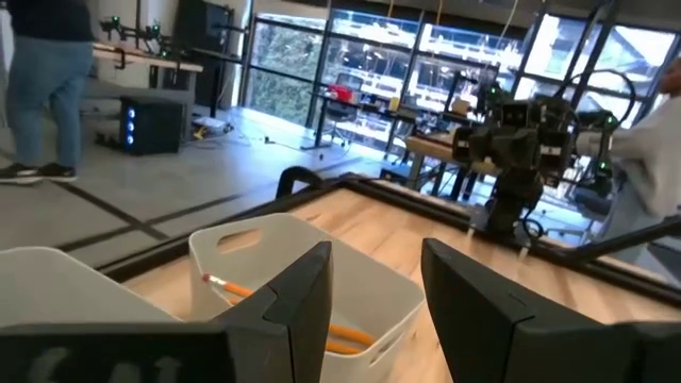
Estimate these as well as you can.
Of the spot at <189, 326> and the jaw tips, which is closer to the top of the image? The jaw tips.
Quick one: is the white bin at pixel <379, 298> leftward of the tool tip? no
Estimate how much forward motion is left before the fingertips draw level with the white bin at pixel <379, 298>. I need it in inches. 7.7 in forward.
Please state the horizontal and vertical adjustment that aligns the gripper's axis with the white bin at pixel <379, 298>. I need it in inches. 1.0 in right; 6.4 in down.
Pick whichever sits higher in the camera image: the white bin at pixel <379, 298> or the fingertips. The fingertips.
